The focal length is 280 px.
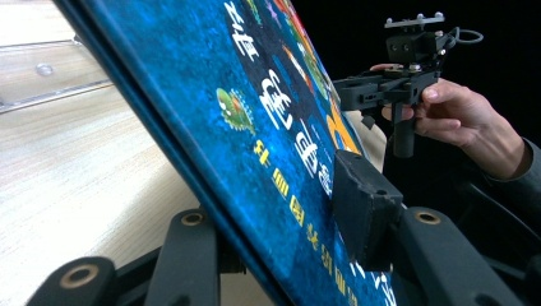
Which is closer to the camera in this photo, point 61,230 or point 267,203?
point 267,203

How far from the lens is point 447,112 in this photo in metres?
0.309

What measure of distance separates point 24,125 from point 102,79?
0.066m

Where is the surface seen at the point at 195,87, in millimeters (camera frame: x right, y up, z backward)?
(-17, 15, -64)

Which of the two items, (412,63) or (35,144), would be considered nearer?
(35,144)

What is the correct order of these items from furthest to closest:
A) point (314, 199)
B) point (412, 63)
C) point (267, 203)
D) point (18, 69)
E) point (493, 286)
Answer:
point (412, 63), point (18, 69), point (314, 199), point (267, 203), point (493, 286)

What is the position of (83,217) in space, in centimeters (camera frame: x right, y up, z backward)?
(-9.8, -3.4, -14.5)

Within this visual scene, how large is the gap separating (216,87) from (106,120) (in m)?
0.153

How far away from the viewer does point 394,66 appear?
32.9 cm

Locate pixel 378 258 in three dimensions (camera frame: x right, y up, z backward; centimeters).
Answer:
(3.0, -2.9, -7.6)

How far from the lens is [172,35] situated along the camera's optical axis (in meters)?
0.064

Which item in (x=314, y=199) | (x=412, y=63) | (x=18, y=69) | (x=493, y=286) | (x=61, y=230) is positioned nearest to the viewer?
(x=493, y=286)

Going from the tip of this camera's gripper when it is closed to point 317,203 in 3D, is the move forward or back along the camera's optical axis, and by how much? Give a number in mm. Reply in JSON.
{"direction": "back", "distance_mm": 19}

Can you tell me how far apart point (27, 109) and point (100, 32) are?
16.0 centimetres

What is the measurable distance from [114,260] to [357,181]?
12.9 cm

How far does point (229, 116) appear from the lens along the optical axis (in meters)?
0.071

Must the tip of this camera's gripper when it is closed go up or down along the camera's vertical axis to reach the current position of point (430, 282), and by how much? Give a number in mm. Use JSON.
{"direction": "down", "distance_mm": 18}

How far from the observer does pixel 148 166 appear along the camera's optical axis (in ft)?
0.606

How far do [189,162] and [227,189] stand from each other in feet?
0.033

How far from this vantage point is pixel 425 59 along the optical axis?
306mm

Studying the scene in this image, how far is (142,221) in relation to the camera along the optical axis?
0.160 m

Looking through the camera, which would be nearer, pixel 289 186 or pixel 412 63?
pixel 289 186

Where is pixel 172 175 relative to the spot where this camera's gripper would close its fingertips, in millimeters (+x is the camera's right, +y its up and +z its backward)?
(-77, -8, -78)

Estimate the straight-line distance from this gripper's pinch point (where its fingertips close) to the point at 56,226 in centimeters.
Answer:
12.1

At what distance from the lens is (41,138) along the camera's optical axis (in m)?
0.157

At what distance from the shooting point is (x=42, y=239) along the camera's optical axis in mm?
130

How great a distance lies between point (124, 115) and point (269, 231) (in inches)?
6.91
